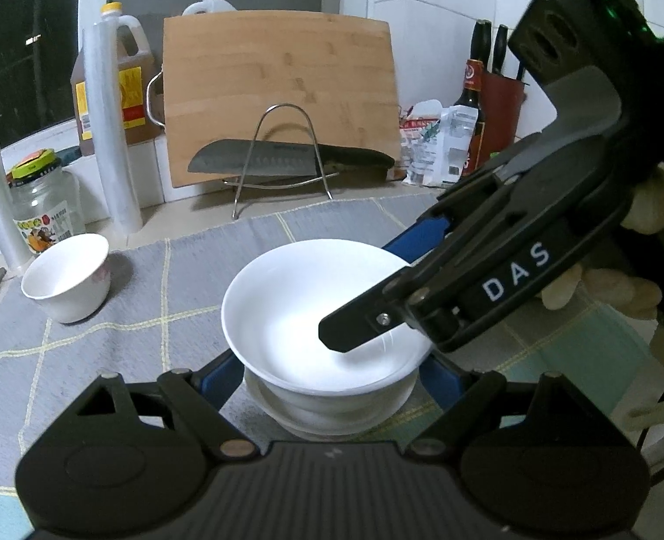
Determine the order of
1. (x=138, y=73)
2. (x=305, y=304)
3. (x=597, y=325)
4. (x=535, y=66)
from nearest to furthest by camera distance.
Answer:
(x=535, y=66) < (x=305, y=304) < (x=597, y=325) < (x=138, y=73)

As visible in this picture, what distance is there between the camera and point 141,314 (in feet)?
0.886

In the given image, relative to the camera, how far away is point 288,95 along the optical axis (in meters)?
0.403

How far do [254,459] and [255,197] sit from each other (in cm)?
46.2

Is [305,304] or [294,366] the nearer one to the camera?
[294,366]

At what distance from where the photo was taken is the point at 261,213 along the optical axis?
0.440 metres

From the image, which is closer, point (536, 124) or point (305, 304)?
point (305, 304)

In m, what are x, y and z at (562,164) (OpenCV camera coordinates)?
(0.071, -0.033, 0.078)

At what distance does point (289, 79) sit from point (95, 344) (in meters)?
0.404

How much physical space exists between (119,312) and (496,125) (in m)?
0.668

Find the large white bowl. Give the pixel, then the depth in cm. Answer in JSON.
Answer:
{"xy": [319, 305], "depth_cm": 20.4}

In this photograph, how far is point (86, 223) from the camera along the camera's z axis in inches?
16.37

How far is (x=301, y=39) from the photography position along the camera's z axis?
382mm

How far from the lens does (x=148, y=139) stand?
0.410m

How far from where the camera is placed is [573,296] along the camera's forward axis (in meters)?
0.315

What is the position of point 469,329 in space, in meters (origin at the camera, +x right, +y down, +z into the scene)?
(0.036, 0.015, 0.079)

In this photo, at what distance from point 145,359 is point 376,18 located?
684 millimetres

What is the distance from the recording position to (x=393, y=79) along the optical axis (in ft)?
1.496
